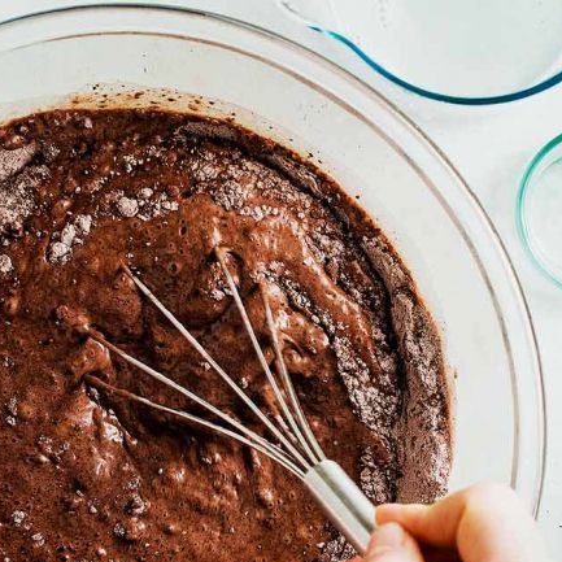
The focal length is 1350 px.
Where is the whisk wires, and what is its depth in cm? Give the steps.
Location: (288, 414)
Edge pixels: (125, 269), (322, 456)
Size in pixels = √((322 − 125)² + (456 − 269)²) = 272 px
True size ≈ 10.2 cm
Distance = focal length × true size ÷ size in pixels = 1350 × 10.2 ÷ 272 = 50.6 cm
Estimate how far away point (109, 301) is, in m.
0.515
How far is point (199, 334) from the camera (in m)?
0.518
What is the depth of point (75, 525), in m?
0.525
